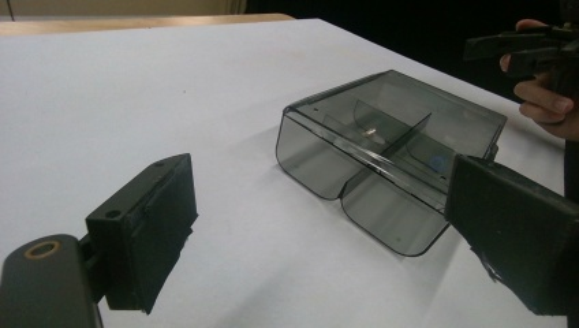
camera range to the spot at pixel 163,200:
7 cm.
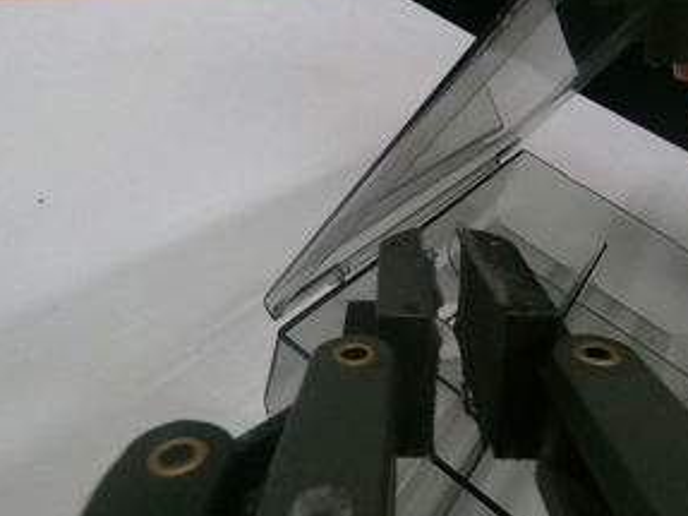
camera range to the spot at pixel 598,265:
26 cm.
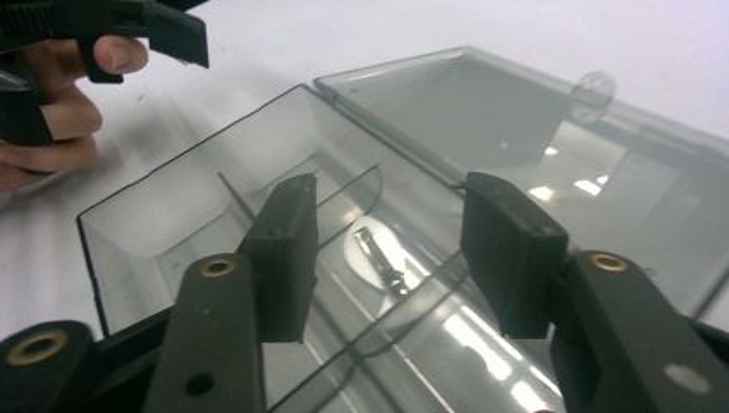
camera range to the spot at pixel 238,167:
20 cm.
